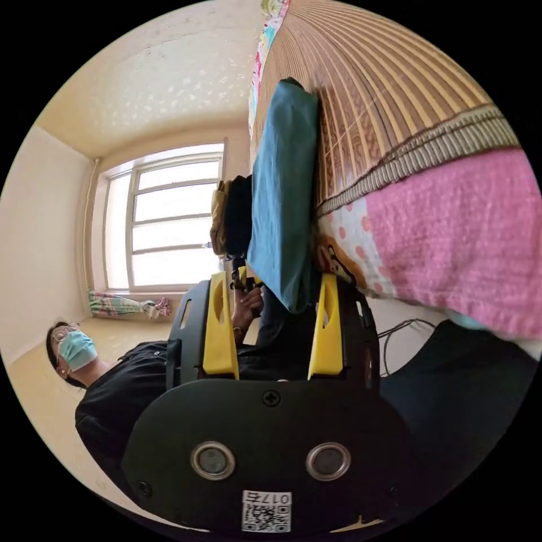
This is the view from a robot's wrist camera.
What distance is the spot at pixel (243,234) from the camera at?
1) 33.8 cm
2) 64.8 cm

2

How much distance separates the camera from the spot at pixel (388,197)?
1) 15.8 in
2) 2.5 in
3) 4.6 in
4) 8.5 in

2

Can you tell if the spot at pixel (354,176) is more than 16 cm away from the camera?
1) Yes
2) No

2

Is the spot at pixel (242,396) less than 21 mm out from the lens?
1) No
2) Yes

1

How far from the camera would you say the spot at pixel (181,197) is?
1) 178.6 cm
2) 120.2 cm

1

